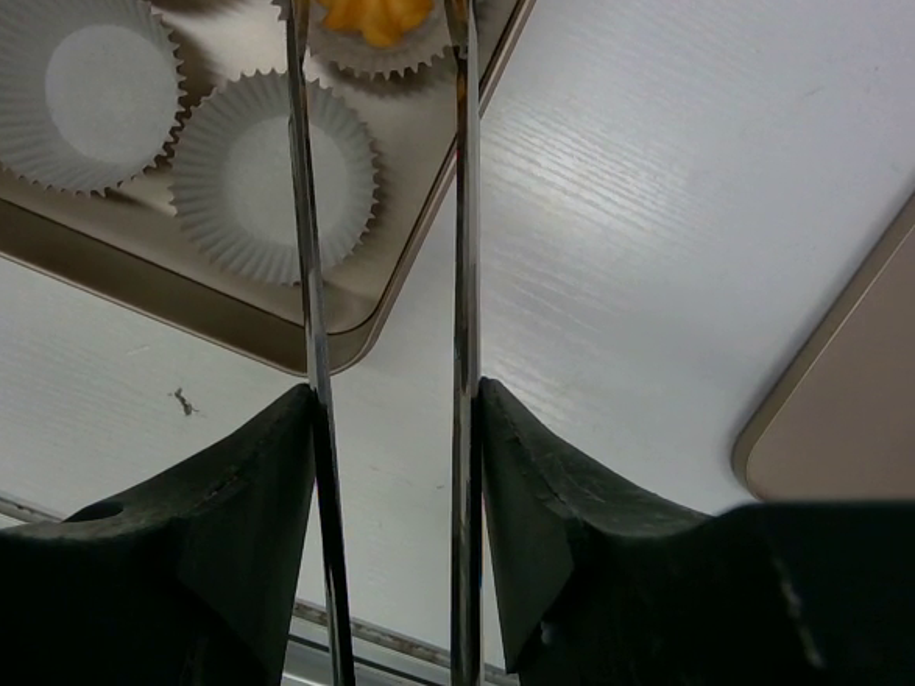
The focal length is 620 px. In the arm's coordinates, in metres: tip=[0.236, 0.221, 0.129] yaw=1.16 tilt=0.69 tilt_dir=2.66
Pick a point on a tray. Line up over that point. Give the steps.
Tray: at (116, 245)
Spot straight below the gripper: (393, 316)
Offset right in the image ≈ -0.107 m
Offset up in the image ≈ 0.032 m
Image right, in the arm's axes = (cos(yaw), sin(yaw)) = (cos(1.16), sin(1.16)) = (0.399, 0.917)
Image up, in the arm's axes = (-sin(yaw), cos(yaw)) = (-0.917, 0.399)
Move = offset right * image right + offset up * image up = -0.107 * (0.399, 0.917) + 0.032 * (-0.917, 0.399) = (-0.072, -0.085) m
New position = tip + move = (0.236, 0.221) + (-0.072, -0.085) = (0.164, 0.136) m
Length of the move = sqrt((-0.072)^2 + (-0.085)^2) = 0.111 m
Already lined up (within 0.02 m)? 0.111 >= 0.02, so no
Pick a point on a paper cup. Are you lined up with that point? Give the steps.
Paper cup: at (70, 63)
Spot straight below the gripper: (393, 316)
Offset right in the image ≈ -0.110 m
Offset up in the image ≈ 0.096 m
Image right, in the arm's axes = (cos(yaw), sin(yaw)) = (cos(1.16), sin(1.16)) = (0.399, 0.917)
Image up, in the arm's axes = (-sin(yaw), cos(yaw)) = (-0.917, 0.399)
Move = offset right * image right + offset up * image up = -0.110 * (0.399, 0.917) + 0.096 * (-0.917, 0.399) = (-0.132, -0.063) m
New position = tip + move = (0.236, 0.221) + (-0.132, -0.063) = (0.104, 0.158) m
Length of the move = sqrt((-0.132)^2 + (-0.063)^2) = 0.146 m
Lined up (within 0.02 m)? 0.146 >= 0.02, so no
